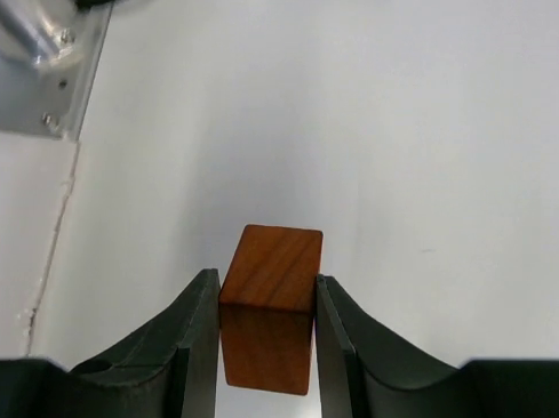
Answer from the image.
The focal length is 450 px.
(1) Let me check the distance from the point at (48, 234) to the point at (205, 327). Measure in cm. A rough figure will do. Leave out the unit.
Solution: 24
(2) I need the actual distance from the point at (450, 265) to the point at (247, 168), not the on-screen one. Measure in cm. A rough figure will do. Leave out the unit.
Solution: 15
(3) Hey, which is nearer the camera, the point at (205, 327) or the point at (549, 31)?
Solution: point at (205, 327)
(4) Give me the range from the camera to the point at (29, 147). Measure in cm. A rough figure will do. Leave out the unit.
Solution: 31
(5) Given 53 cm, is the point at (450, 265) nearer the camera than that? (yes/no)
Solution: Yes
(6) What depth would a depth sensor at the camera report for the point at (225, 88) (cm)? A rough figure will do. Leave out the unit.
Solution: 33
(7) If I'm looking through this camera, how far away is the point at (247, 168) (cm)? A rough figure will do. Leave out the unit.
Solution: 32
